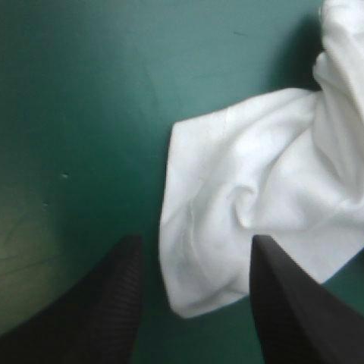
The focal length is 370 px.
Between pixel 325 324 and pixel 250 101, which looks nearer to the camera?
pixel 325 324

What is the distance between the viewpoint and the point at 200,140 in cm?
13.8

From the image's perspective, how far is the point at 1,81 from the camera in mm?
133

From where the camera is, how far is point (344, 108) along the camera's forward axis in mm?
124

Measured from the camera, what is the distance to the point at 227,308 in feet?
0.496

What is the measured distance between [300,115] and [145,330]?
0.329ft

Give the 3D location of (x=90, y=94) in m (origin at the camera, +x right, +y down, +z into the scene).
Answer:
(-0.033, -0.031, 0.134)

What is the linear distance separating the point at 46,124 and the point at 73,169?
0.060 feet

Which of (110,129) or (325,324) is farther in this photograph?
(110,129)

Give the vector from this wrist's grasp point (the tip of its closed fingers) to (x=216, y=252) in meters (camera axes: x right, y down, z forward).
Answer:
(0.006, -0.001, 0.011)

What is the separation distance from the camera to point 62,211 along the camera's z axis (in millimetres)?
138

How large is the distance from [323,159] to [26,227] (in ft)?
0.356

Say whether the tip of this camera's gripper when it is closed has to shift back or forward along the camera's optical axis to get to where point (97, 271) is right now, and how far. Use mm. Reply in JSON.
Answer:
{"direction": "back", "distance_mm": 27}

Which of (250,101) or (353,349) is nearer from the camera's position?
(353,349)

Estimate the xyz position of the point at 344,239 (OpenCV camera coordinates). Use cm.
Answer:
(5.9, 2.1, 13.5)

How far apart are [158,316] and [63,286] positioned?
3.8 cm

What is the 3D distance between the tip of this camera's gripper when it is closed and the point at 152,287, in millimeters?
34

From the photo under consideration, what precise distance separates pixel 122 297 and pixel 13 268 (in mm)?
64

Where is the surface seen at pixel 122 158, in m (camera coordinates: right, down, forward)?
(-0.022, -0.009, 0.138)

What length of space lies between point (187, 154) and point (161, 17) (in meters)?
0.050

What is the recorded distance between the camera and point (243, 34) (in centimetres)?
13.9

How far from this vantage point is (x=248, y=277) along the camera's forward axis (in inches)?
5.41

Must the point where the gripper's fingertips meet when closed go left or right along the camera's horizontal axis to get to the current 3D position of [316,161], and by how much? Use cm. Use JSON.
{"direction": "right", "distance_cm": 4.2}

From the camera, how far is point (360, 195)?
0.396 ft

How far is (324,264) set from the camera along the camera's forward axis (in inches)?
5.49
